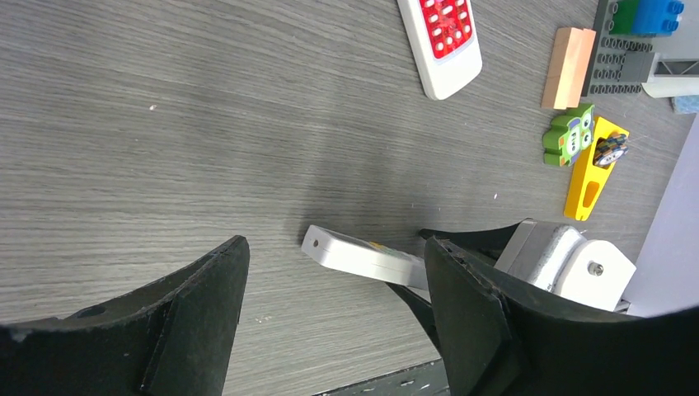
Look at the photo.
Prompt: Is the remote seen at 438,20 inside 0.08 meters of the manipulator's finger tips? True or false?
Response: false

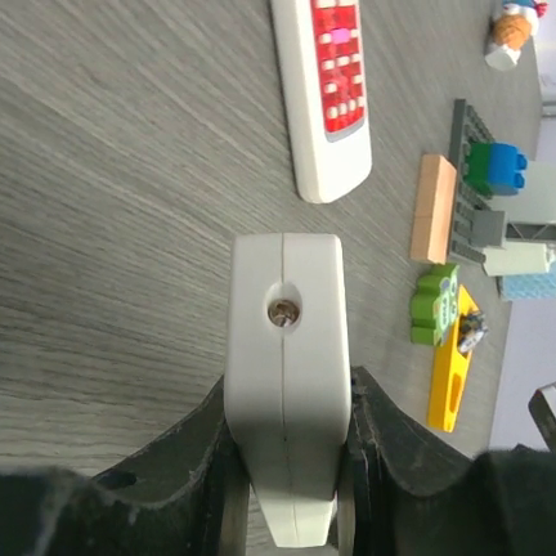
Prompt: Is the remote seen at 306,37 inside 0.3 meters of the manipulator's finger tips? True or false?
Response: true

